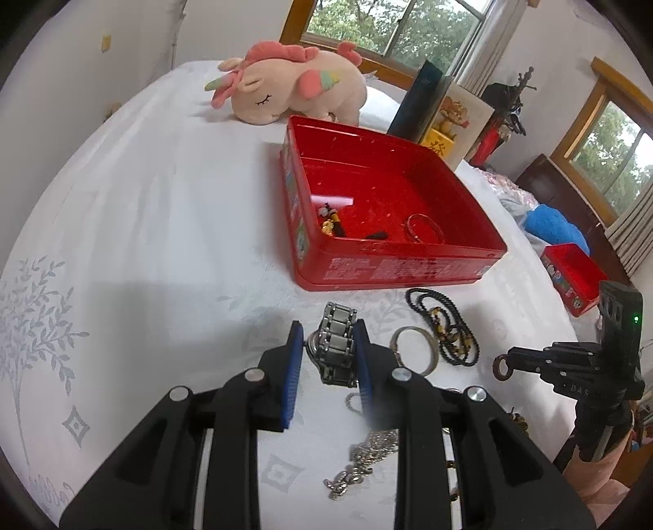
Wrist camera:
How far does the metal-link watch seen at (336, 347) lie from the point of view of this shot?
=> Approximately 0.12 metres
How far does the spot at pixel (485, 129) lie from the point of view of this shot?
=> Approximately 1.80 metres
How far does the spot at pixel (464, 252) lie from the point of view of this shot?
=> Approximately 0.22 metres
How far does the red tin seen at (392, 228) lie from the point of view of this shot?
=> Approximately 0.31 metres
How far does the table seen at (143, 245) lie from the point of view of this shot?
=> Approximately 0.19 metres
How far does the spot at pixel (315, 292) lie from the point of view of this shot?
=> Approximately 0.22 metres
